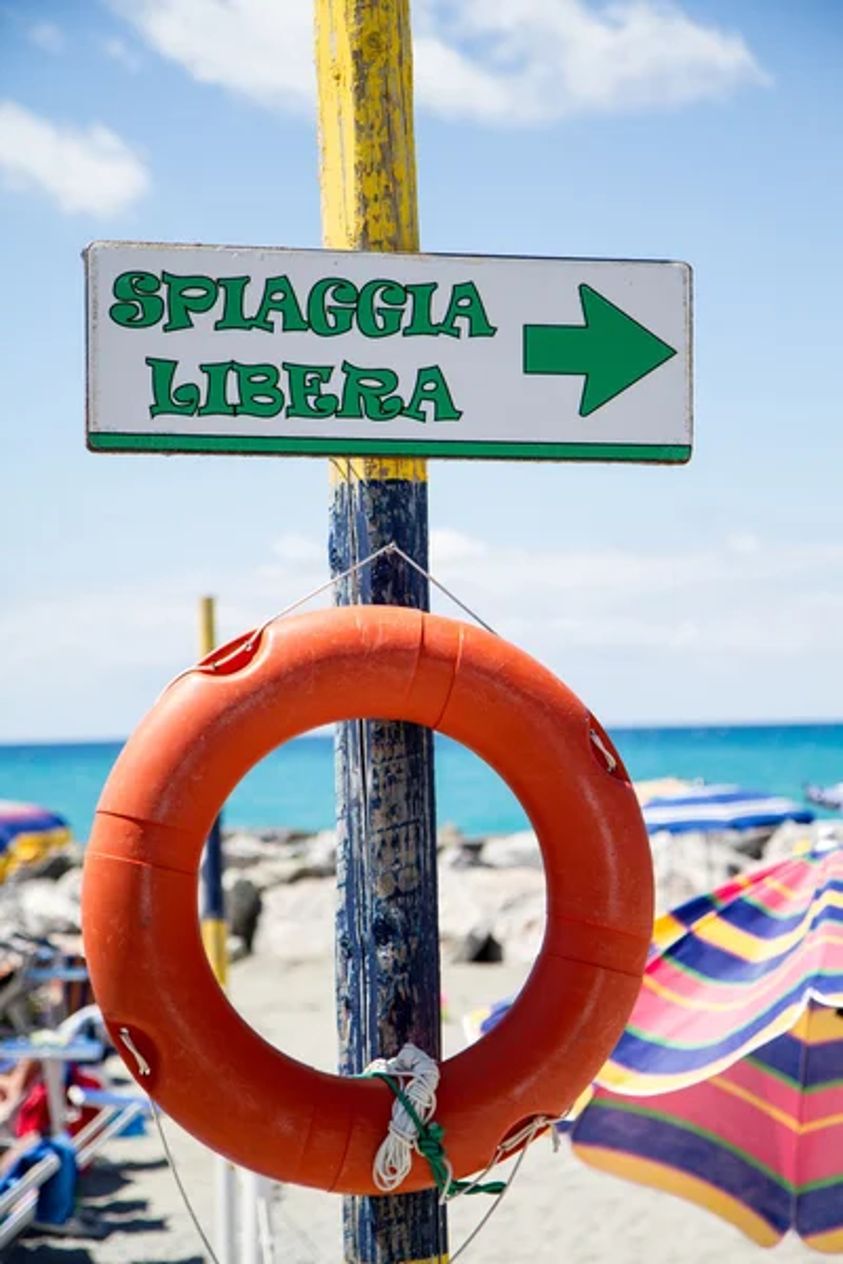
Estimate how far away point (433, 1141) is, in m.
2.168
